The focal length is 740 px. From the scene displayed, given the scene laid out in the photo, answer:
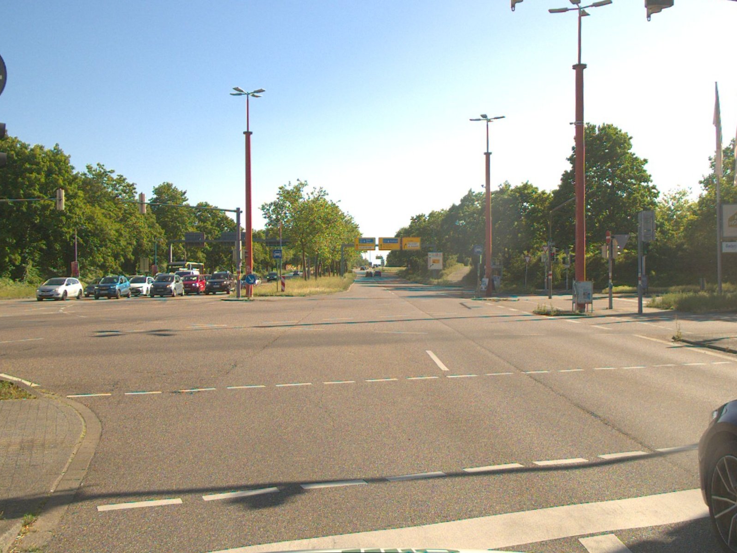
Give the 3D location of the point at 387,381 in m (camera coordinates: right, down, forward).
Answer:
(0.28, 1.49, 11.07)

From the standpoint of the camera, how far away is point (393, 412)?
8573 millimetres

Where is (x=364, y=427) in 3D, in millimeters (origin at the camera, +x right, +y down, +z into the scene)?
(-48, 1520, 7847)

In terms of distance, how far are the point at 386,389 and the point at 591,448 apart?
4.00m

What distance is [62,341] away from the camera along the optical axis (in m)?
17.2

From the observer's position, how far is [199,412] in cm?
855

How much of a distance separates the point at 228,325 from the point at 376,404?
1357cm

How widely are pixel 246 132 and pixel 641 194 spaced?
38252mm

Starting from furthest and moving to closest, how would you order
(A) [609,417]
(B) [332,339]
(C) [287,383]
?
(B) [332,339] > (C) [287,383] > (A) [609,417]

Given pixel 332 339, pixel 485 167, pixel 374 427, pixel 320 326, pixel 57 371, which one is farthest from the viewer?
pixel 485 167

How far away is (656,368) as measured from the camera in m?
12.8

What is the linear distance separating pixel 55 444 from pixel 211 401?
254 cm

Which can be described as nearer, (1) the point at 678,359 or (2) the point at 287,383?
(2) the point at 287,383

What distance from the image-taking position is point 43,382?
1098cm

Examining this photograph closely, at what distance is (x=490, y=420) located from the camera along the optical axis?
26.3 feet

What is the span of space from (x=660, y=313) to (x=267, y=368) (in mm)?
22393

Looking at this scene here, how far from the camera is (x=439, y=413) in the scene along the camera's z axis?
8.60 metres

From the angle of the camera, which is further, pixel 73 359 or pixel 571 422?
pixel 73 359

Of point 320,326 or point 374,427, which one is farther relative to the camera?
point 320,326

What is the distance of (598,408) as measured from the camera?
351 inches

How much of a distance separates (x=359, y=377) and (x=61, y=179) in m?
59.2

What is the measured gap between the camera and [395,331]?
66.2 ft

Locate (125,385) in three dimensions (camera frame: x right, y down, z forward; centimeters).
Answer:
(-350, 149, 1069)
